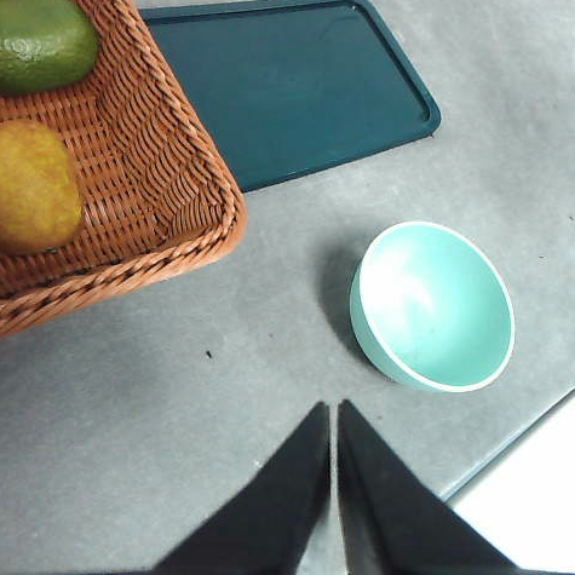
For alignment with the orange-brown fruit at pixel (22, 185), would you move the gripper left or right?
Left
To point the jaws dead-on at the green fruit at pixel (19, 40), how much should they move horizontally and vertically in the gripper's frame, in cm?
Left 17.7 cm and up 9.1 cm
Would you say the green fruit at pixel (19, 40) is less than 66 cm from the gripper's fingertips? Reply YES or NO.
YES
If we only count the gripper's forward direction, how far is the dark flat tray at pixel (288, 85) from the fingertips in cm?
Approximately 38.1 cm
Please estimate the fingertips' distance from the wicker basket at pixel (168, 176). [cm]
Approximately 26.1 cm
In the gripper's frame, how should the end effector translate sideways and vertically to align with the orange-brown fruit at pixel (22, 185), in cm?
Left 15.8 cm and up 2.1 cm
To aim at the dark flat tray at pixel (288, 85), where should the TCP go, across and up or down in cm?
Left 3.9 cm and up 6.7 cm
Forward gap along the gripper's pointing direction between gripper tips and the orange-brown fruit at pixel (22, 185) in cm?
Approximately 17.3 cm
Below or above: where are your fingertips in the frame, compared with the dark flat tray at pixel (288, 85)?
Below
